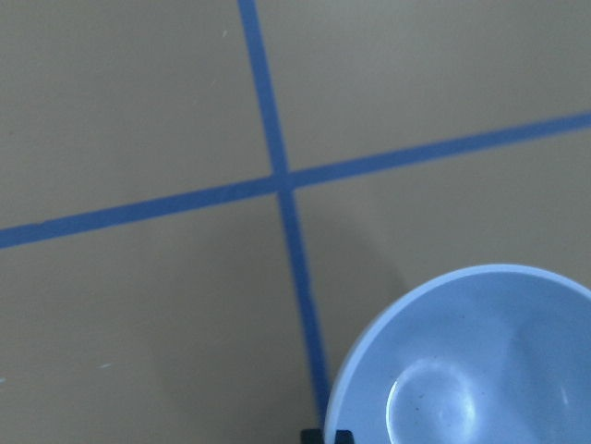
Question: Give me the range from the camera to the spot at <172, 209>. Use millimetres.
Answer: Maybe 239 millimetres.

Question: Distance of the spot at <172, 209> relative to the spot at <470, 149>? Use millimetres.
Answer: About 183 millimetres apart.

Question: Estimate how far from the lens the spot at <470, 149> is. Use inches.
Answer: Depth: 10.4 inches.

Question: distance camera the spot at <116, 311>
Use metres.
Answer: Looks like 0.232 metres.

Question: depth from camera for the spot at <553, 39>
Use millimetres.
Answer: 278 millimetres from the camera.

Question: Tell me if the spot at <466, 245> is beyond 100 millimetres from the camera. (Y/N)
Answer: Y.

